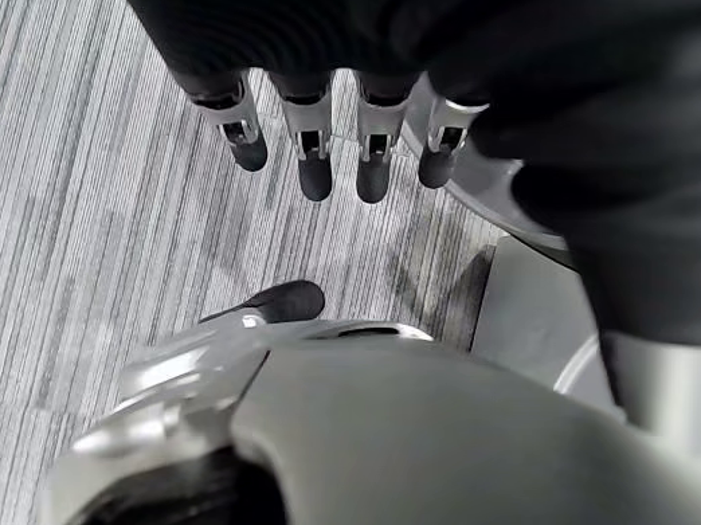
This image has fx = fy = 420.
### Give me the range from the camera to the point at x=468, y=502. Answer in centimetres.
8.1 centimetres.

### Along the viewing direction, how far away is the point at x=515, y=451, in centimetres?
7.2 centimetres.

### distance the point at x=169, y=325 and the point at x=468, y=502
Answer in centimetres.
54.2 centimetres.

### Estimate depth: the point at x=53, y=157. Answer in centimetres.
52.9 centimetres.

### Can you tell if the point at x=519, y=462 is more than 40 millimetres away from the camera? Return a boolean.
True

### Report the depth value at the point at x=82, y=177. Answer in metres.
0.535 metres.

